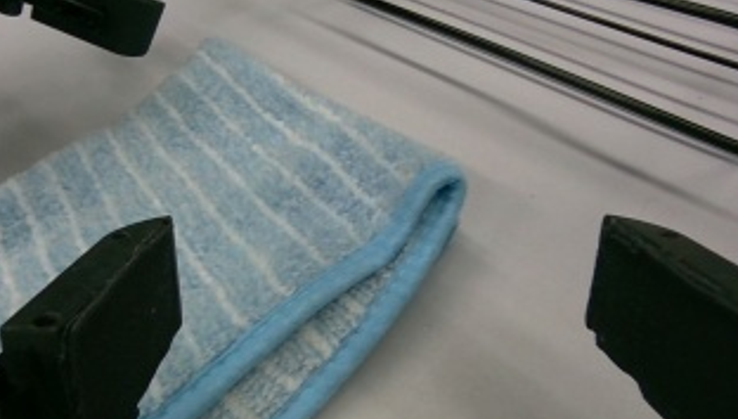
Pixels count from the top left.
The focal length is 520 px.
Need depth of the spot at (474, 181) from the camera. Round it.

19 centimeters

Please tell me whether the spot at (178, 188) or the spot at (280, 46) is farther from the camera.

the spot at (280, 46)

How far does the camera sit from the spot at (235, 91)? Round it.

24 centimeters

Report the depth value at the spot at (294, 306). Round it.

15 centimeters

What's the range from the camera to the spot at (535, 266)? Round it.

17 centimeters

